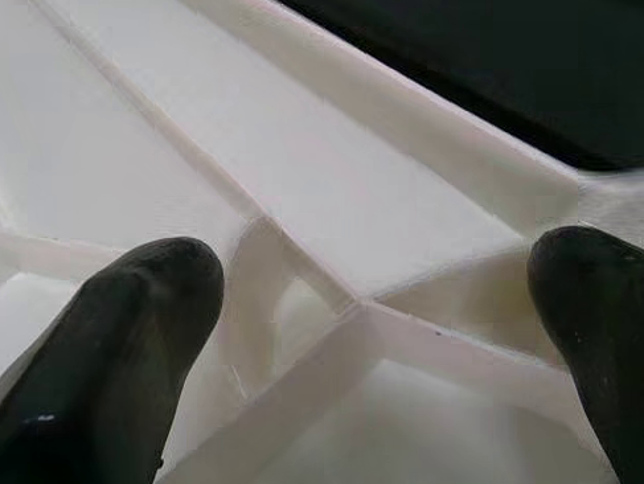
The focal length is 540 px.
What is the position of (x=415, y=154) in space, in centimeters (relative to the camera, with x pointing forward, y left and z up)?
(12.9, -2.3, 2.2)

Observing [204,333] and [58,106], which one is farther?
[58,106]

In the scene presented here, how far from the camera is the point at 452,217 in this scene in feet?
0.394

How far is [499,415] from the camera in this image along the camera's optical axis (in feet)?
0.370

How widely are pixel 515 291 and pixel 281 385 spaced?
5.4 cm

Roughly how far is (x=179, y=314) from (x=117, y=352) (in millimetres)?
19

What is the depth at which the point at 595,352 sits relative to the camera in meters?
0.081

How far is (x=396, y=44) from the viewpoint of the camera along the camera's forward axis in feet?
0.528

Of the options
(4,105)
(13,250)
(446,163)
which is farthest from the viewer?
(4,105)

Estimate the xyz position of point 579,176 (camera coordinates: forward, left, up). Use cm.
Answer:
(10.7, -5.3, 1.3)

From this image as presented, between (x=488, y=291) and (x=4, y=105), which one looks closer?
(x=488, y=291)

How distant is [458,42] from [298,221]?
0.079m

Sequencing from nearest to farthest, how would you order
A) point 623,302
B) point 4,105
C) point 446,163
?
1. point 623,302
2. point 446,163
3. point 4,105

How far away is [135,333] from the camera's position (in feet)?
0.227

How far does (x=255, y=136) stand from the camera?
0.146m

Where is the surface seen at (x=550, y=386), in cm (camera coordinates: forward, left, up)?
(10.8, -4.6, -2.9)

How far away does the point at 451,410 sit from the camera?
0.383ft

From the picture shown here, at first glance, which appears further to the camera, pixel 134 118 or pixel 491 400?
pixel 134 118

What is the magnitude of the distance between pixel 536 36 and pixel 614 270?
10.4cm

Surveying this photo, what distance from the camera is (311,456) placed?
12.1 cm

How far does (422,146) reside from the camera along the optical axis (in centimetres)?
12.7

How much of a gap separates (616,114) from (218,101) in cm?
11.0

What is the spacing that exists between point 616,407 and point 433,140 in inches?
2.75
